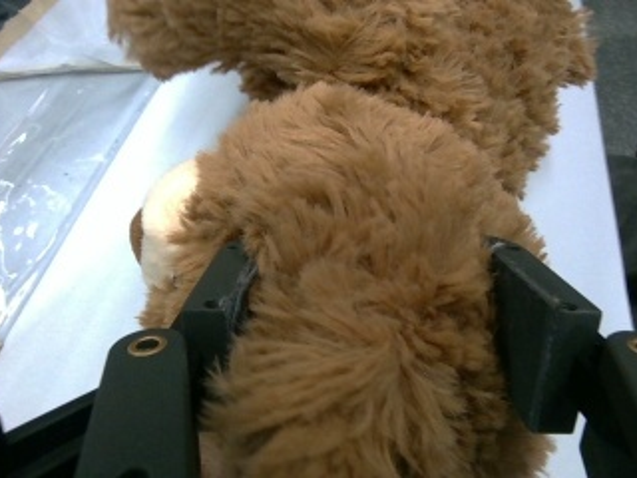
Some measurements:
Prompt: Pixel (132, 433) and pixel (612, 164): distance? Use inches.
Response: 17.2

Prompt: Estimate how far from the lens pixel (259, 313) is. Use inches.
Response: 2.9

Prompt: I want to know how far pixel (62, 299) is from the camera. Use inches.
Response: 9.5

Prompt: Distance, pixel (88, 48) to pixel (259, 313)? Use inches.
Response: 15.4

Prompt: Which has the lower depth value, pixel (58, 373) or pixel (88, 48)?
Response: pixel (58, 373)

Prompt: How far does the camera sit from pixel (411, 44)? Use inches.
Response: 5.6

